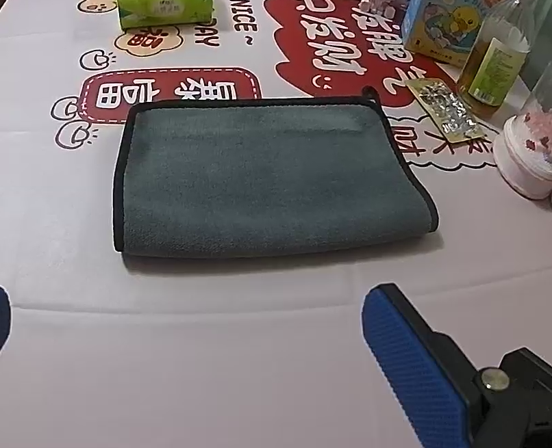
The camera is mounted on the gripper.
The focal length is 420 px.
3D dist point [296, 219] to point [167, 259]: 0.119 m.
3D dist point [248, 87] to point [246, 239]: 0.220 m.
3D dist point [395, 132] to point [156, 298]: 0.332 m.
